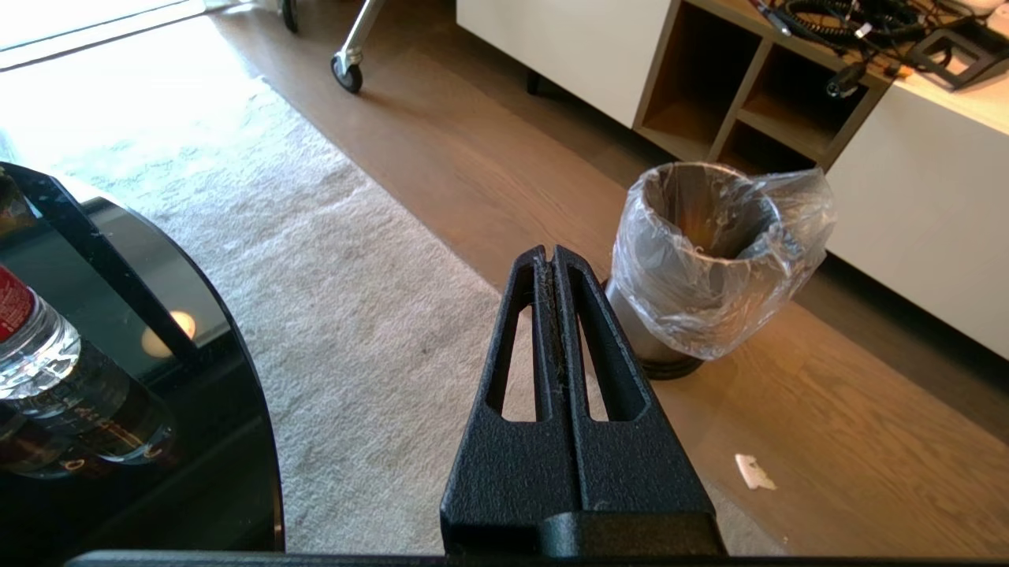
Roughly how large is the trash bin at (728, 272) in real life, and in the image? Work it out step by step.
Actual size ≈ 25.5 cm
Edge pixels: (612, 267), (808, 277)
Apparent size = √((808 − 612)² + (277 − 267)²) = 196 px
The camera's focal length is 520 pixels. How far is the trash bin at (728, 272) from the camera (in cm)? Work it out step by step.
Distance = focal length × actual size / apparent size = 520 × 25.5 / 196 = 67.7 cm
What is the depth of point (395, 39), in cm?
152.1
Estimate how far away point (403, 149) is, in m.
1.231
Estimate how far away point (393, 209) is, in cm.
110.1
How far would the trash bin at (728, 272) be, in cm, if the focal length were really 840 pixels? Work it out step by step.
Distance = focal length × actual size / apparent size = 840 × 25.5 / 196 = 109.3 cm
